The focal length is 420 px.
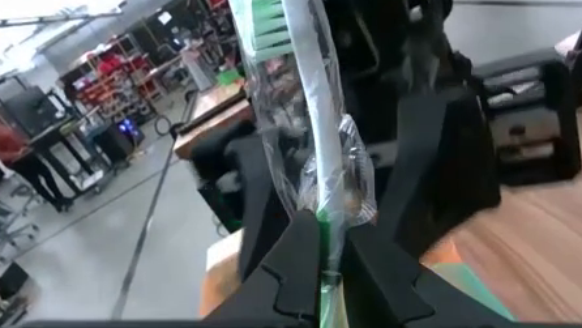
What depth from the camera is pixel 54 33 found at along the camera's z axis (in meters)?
4.790

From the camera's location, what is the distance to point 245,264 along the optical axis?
15.9cm

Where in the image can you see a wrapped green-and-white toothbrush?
(296, 84)

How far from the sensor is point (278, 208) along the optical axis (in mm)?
180

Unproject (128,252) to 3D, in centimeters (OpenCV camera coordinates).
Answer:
(-121.6, 66.5, 317.3)

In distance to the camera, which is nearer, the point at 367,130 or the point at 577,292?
the point at 367,130

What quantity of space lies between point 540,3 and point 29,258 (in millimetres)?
5000

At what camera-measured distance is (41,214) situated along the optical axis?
502.6cm

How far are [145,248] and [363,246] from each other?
3.248 meters

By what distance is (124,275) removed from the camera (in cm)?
288.6

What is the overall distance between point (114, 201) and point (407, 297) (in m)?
4.757

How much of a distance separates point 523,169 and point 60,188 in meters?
5.516

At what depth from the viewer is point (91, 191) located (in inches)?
203.64

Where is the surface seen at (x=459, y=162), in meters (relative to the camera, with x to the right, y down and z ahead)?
(0.067, -0.001, 0.167)

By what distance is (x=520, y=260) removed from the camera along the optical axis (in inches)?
14.92

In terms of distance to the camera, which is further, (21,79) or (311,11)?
(21,79)

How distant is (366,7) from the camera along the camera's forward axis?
0.188 metres

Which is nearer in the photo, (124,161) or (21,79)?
(21,79)
